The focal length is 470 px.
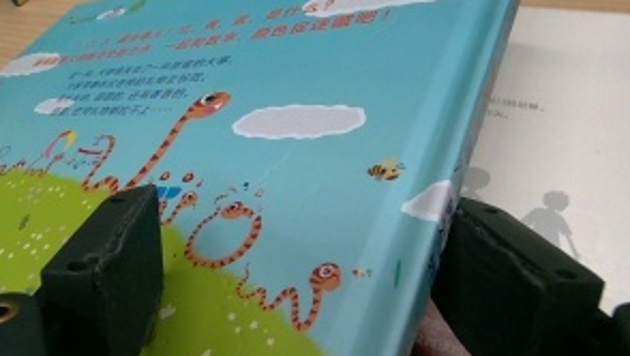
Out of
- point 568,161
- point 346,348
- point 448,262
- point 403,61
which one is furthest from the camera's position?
point 568,161

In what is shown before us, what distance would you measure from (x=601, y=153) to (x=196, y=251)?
129mm

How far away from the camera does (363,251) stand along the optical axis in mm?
81

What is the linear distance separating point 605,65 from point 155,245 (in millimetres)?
172

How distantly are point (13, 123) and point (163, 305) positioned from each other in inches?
6.40

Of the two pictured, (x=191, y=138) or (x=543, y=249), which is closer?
(x=543, y=249)

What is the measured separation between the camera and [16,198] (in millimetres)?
155

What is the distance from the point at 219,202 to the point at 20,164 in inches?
4.58

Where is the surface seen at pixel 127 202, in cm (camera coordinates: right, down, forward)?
(-3.6, 0.5, 8.6)

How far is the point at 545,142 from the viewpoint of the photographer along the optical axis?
158 mm

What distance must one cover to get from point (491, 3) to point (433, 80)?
3.5 centimetres

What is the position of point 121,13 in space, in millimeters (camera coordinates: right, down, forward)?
(-105, -89, 246)

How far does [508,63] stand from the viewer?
0.609ft

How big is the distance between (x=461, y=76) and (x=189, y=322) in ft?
0.249

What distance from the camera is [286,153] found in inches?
4.21

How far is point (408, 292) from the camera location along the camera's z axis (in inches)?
3.03

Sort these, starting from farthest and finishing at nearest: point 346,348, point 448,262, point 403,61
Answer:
point 403,61 → point 448,262 → point 346,348

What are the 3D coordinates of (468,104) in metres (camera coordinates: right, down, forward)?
(0.031, -0.015, 0.101)

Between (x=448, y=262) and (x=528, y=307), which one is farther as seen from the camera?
(x=448, y=262)

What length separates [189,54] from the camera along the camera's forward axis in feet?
0.602

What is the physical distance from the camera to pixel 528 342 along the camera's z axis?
0.071 metres

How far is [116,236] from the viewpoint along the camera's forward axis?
0.073 meters

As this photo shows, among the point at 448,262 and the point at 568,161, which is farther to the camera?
the point at 568,161
